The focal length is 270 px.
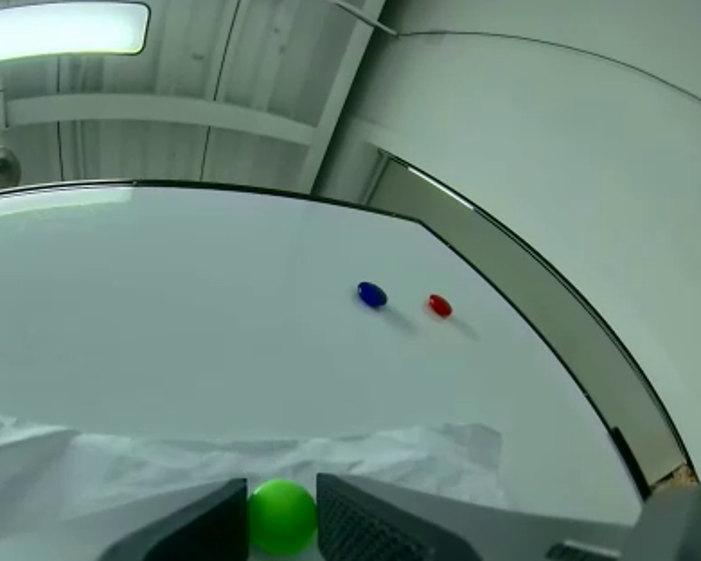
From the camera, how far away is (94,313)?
0.113 m

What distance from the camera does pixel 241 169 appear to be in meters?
1.516

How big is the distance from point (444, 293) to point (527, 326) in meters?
0.231

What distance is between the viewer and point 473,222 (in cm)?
136.2

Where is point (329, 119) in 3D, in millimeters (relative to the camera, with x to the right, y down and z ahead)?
(-81, -909, 1491)

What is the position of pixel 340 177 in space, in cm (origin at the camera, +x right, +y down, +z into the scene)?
(-4.6, -63.7, 169.4)

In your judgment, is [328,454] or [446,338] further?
[446,338]

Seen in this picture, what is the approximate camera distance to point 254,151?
1.494 metres

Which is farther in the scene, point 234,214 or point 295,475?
point 234,214

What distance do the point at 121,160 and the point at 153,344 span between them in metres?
1.484

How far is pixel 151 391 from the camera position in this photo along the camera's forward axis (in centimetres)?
9.8

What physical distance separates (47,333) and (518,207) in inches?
51.47

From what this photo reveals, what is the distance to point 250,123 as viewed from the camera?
124.9 cm

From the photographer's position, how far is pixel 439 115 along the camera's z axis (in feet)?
4.108

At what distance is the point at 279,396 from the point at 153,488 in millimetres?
78

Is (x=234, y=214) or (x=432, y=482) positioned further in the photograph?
(x=234, y=214)

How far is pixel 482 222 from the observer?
1330 mm

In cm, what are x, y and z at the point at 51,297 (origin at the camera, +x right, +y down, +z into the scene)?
(-17.9, -0.1, 10.4)

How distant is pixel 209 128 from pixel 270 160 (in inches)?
16.59

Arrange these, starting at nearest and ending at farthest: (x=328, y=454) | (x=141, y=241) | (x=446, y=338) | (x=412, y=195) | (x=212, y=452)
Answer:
(x=212, y=452), (x=328, y=454), (x=141, y=241), (x=446, y=338), (x=412, y=195)

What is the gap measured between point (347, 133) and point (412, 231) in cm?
132.5

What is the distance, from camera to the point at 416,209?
1601 mm

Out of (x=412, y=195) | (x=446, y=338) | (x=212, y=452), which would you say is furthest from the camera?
(x=412, y=195)
